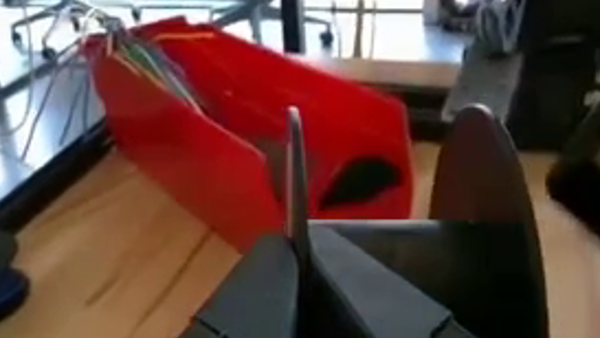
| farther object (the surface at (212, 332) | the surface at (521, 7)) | The surface at (521, 7) |
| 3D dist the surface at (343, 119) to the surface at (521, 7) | 17.2 centimeters |
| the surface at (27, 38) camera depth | 345.5 centimeters |
